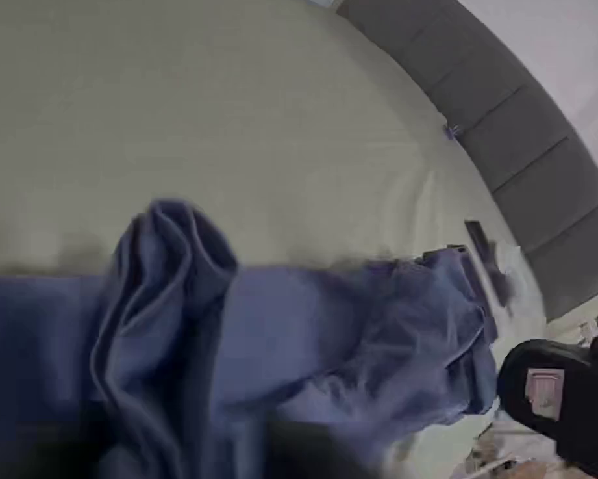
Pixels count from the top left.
the spot at pixel x=227, y=153 depth value: 26.2cm.
the spot at pixel x=307, y=338 z distance from camera: 18.7cm.
the spot at pixel x=290, y=263 observed depth: 24.7cm.
